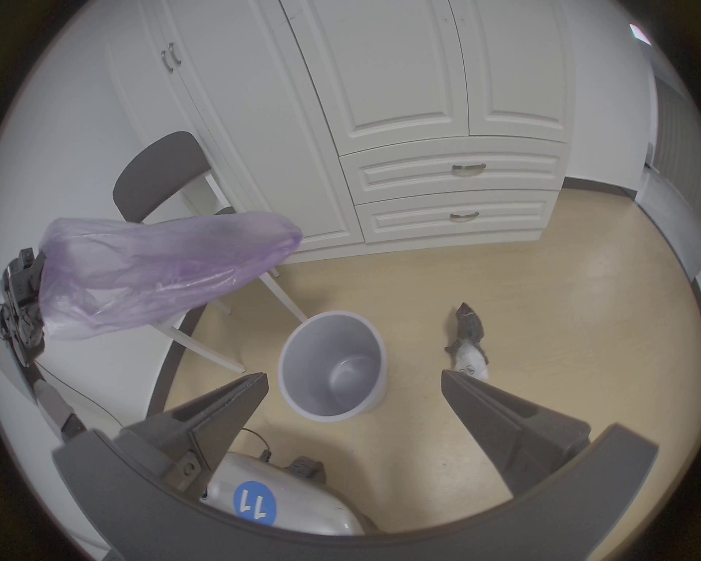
Input: Work out how far the point at (278, 172) is from the camera's viewpoint. A rough figure will do. Spell it out.
Output: Fifty-eight centimetres.
Input: How far does the point at (230, 157) lie from the point of view of this shot? A rough figure will do. Spell it out.
Output: Fifty-four centimetres.
Input: I want to know how far the point at (249, 317) is from the point at (217, 156). A rough figure will do. Spell it out.
Output: Seventy centimetres.
Input: Seen from the camera, which is farther off, the point at (427, 327) or the point at (249, 317)?
Output: The point at (249, 317).
